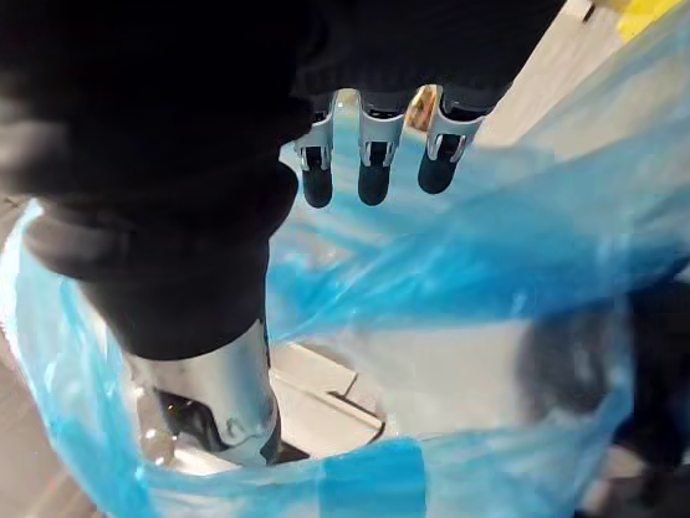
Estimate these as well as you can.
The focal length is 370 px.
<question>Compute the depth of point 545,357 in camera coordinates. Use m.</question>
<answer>0.194 m.</answer>
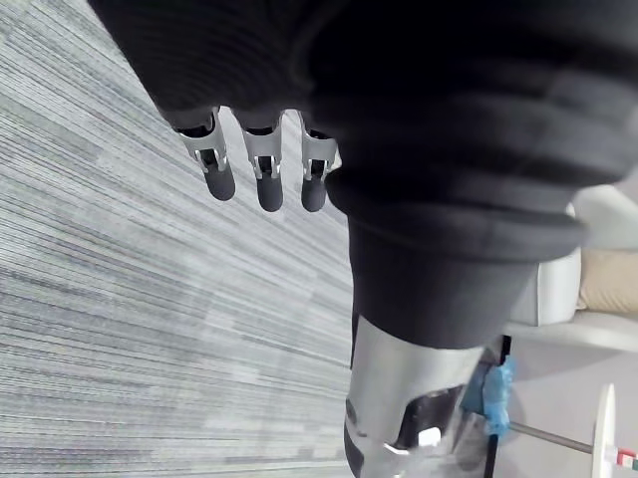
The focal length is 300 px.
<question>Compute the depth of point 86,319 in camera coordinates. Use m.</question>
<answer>0.488 m.</answer>
